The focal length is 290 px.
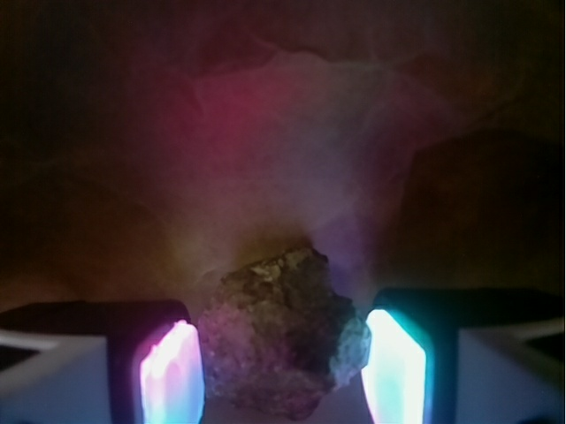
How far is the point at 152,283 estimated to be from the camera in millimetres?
76

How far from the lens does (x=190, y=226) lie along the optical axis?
66 millimetres

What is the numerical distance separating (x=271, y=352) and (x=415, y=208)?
4.3 cm

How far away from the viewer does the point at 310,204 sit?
0.063 m

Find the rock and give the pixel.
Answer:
(281, 340)

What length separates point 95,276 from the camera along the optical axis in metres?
0.074

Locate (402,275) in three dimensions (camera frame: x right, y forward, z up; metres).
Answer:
(0.034, 0.072, -0.015)

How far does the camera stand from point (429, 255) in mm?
69

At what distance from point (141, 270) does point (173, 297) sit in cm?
1.1

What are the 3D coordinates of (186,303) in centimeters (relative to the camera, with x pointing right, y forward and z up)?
(-2.2, 7.9, -2.4)

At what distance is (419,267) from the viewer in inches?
2.79

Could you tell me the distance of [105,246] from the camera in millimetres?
68

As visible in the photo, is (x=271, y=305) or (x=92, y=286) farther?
(x=92, y=286)

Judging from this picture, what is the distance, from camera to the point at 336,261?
0.235 feet

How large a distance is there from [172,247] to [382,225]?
0.049 m
